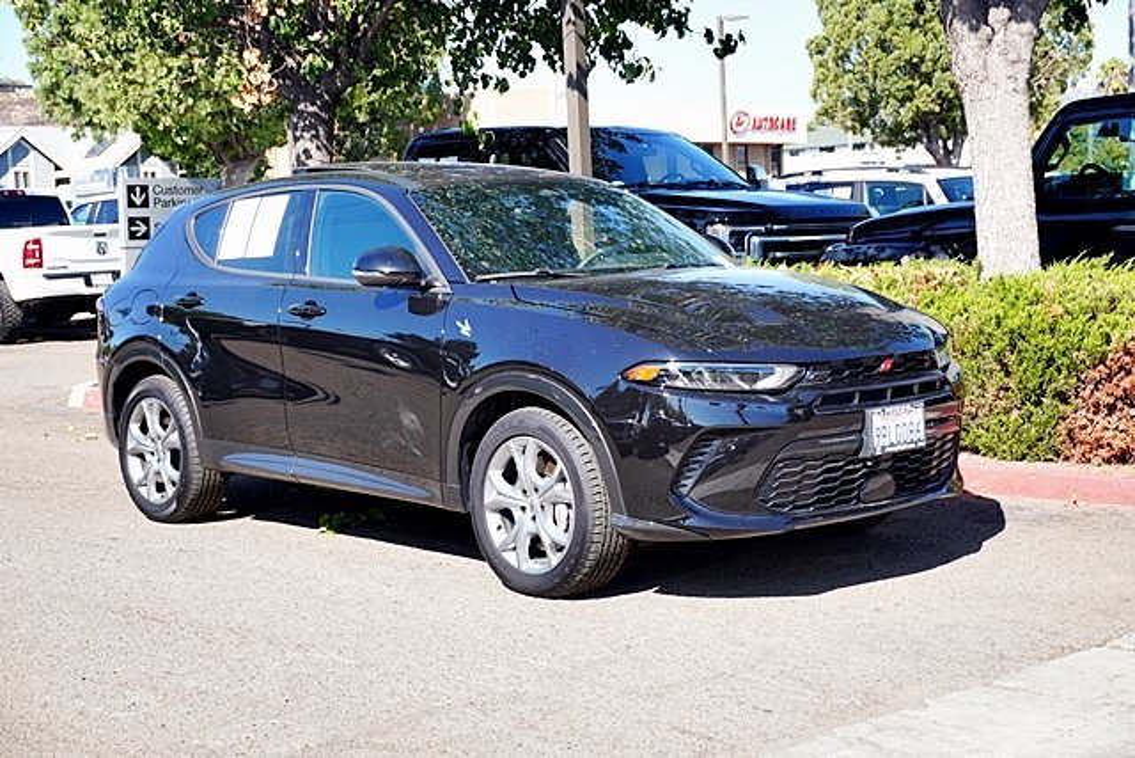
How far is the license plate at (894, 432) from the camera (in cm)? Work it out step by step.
Edge pixels: (864, 428), (925, 428)
Real size ≈ 21.4 cm
Size in the image = 925 - 864 = 61 px
Focal length ≈ 1730 px
Distance = focal length · real size / size in the image = 1730 · 21.4 / 61 = 606.9 cm
